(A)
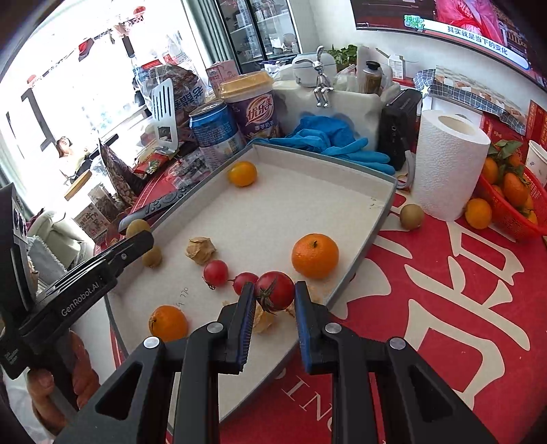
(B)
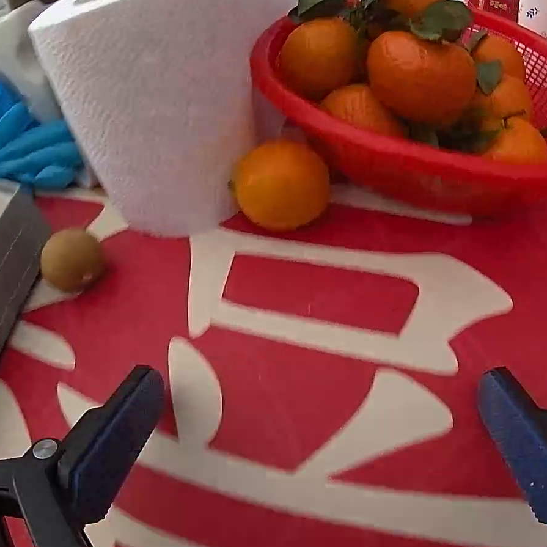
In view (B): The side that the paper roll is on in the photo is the left.
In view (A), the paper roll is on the right.
